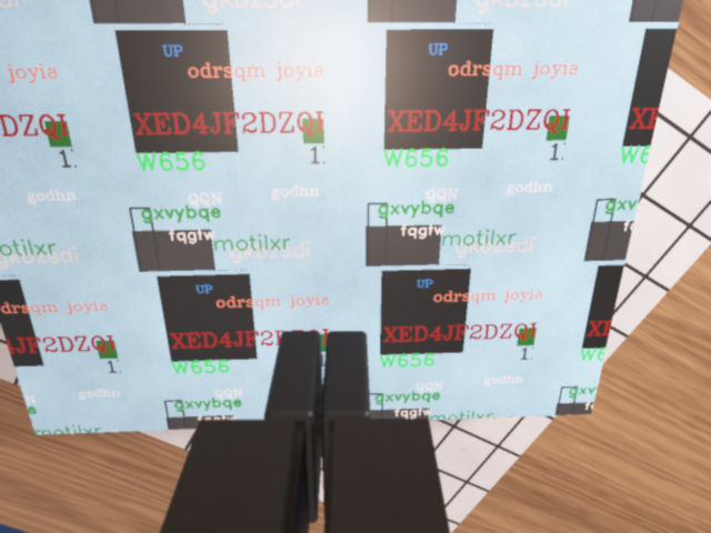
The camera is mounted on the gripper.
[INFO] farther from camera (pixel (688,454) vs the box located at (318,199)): Pixel (688,454)
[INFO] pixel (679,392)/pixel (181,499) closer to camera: Pixel (181,499)
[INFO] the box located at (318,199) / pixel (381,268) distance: 4 cm
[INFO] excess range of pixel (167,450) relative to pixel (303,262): 10 cm
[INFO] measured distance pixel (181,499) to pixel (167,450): 28 cm
